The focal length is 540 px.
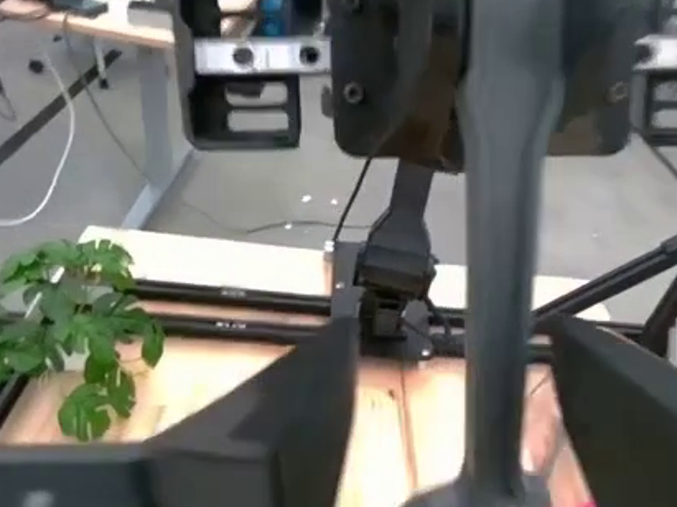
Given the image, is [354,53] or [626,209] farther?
[626,209]

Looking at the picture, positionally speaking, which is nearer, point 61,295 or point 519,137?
point 519,137

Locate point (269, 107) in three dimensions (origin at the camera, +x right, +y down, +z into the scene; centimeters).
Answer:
(-2.3, -4.9, 18.3)

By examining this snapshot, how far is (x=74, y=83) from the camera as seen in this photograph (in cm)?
305.2

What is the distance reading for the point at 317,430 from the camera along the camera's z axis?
3.02 inches

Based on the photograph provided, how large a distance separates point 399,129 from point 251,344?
55.1 centimetres

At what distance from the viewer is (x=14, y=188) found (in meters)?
2.292

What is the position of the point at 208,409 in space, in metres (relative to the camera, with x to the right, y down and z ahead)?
(-0.016, 0.020, 0.070)

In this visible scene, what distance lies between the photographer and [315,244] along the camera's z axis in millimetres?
2291

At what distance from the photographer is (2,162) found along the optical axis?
2.419 metres

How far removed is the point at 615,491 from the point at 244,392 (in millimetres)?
57

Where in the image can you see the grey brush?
[499, 279]

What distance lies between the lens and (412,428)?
58.1 cm

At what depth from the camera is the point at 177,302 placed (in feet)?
2.228

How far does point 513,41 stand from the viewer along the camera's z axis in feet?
0.279

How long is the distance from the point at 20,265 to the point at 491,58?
0.550 meters

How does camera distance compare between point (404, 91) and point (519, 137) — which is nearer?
point (519, 137)

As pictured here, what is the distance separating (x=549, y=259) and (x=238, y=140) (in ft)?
8.007
